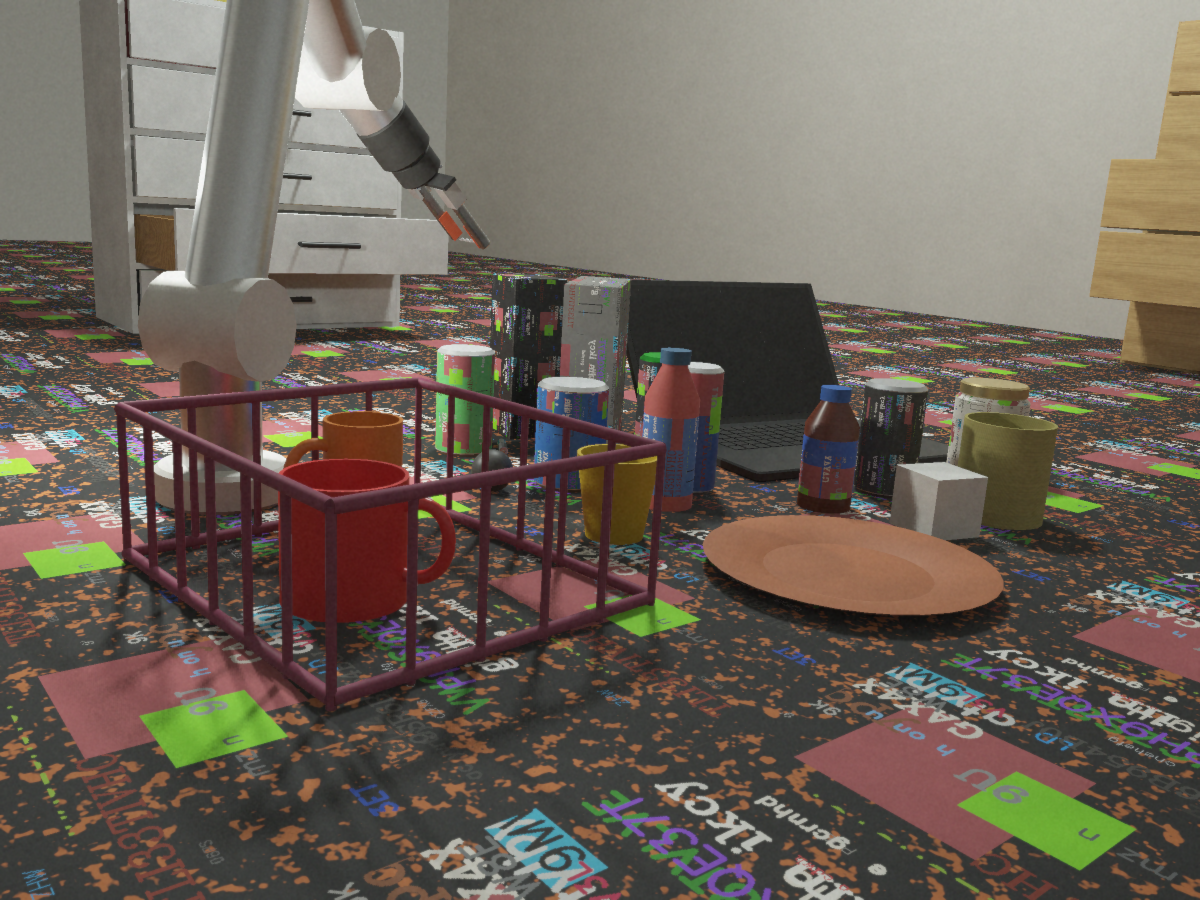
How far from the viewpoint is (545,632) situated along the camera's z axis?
69.0 cm

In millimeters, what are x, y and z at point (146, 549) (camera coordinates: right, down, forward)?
(-354, 78, 800)

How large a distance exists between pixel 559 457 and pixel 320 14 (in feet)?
1.708

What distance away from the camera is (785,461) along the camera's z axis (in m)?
1.200

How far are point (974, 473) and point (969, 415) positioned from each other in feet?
0.327

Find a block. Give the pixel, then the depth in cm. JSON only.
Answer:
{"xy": [938, 500], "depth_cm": 95.7}

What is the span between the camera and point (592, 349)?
118.8cm

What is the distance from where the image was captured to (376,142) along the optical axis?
4.141 feet

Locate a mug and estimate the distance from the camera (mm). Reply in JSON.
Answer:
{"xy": [1010, 465], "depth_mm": 1007}

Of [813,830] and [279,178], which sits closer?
[813,830]

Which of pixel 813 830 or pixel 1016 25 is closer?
pixel 813 830

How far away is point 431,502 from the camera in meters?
0.718

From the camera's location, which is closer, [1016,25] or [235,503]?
[235,503]

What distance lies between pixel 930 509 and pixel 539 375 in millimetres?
521

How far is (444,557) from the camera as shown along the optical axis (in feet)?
2.375

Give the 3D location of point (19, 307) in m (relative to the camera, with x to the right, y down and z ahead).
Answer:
(-1.288, -0.316, 2.276)

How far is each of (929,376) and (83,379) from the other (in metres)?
1.517

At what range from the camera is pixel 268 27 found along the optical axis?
2.993ft

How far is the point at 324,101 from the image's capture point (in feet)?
3.998
